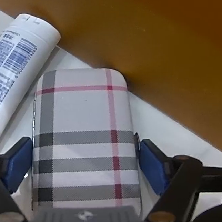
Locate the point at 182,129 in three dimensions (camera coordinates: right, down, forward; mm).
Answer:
(50, 14, 177)

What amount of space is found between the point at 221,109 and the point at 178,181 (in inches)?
2.98

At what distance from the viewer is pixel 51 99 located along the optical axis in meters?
0.140

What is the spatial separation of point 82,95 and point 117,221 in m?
0.093

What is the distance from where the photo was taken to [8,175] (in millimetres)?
95

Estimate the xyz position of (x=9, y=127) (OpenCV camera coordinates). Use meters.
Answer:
(-0.068, 0.012, 0.166)

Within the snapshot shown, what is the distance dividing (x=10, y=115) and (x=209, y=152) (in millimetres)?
137

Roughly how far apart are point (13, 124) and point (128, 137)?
3.20 inches

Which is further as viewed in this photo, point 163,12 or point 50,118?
point 50,118

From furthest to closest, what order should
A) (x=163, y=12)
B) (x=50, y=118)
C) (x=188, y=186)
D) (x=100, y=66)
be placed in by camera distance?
1. (x=100, y=66)
2. (x=50, y=118)
3. (x=163, y=12)
4. (x=188, y=186)

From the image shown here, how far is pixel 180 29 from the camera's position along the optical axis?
4.48 inches

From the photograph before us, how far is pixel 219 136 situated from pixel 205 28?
0.266 feet

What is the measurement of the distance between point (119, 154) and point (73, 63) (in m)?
0.091

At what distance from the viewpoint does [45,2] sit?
161 millimetres

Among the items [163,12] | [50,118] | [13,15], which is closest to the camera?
[163,12]

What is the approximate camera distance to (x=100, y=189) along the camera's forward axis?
12.2 centimetres

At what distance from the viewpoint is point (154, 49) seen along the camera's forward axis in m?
0.135

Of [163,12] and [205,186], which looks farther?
[163,12]

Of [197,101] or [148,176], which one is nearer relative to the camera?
[148,176]

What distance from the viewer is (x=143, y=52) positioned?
0.143 m

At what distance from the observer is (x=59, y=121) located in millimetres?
135

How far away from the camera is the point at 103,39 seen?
0.156 m

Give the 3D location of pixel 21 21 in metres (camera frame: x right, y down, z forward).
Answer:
(-0.065, -0.065, 0.171)
